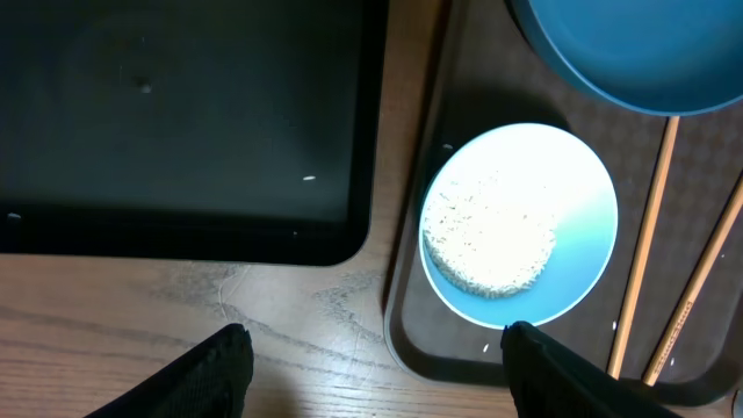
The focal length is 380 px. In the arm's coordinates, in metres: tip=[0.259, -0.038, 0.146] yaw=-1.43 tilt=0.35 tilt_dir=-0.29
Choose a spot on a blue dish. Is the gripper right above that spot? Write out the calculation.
Blue dish: at (648, 53)
Going straight down, the gripper lands at: (336, 229)
Gap right in the image ~ 0.212 m
Gap up in the image ~ 0.117 m
Image right, in the arm's axes = (cos(yaw), sin(yaw)) = (cos(-1.43), sin(-1.43)) = (0.140, -0.990)
Image up, in the arm's axes = (-sin(yaw), cos(yaw)) = (0.990, 0.140)
Move = gap right * image right + gap up * image up = 0.212 * (0.140, -0.990) + 0.117 * (0.990, 0.140) = (0.146, -0.193) m
Goal = tip + move = (0.259, -0.038) + (0.146, -0.193) = (0.405, -0.231) m
Distance to move = sqrt(0.146**2 + (-0.193)**2) = 0.242 m
Lined up (within 0.02 m)? 0.242 >= 0.02, so no
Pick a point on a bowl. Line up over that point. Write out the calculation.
Bowl: at (540, 151)
Going straight down, the gripper lands at: (336, 229)
Gap right in the image ~ 0.119 m
Gap up in the image ~ 0.051 m
Image right, in the arm's axes = (cos(yaw), sin(yaw)) = (cos(-1.43), sin(-1.43)) = (0.140, -0.990)
Image up, in the arm's axes = (-sin(yaw), cos(yaw)) = (0.990, 0.140)
Move = gap right * image right + gap up * image up = 0.119 * (0.140, -0.990) + 0.051 * (0.990, 0.140) = (0.067, -0.111) m
Goal = tip + move = (0.259, -0.038) + (0.067, -0.111) = (0.326, -0.149) m
Distance to move = sqrt(0.067**2 + (-0.111)**2) = 0.130 m
Already lined up (within 0.02 m)? 0.130 >= 0.02, so no
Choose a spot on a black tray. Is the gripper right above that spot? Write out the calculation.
Black tray: at (499, 88)
Going straight down, the gripper lands at: (336, 229)
Gap right in the image ~ 0.107 m
Gap up in the image ~ 0.091 m
Image right, in the arm's axes = (cos(yaw), sin(yaw)) = (cos(-1.43), sin(-1.43)) = (0.140, -0.990)
Image up, in the arm's axes = (-sin(yaw), cos(yaw)) = (0.990, 0.140)
Move = gap right * image right + gap up * image up = 0.107 * (0.140, -0.990) + 0.091 * (0.990, 0.140) = (0.105, -0.093) m
Goal = tip + move = (0.259, -0.038) + (0.105, -0.093) = (0.364, -0.131) m
Distance to move = sqrt(0.105**2 + (-0.093)**2) = 0.140 m
Lined up (within 0.02 m)? 0.140 >= 0.02, so no
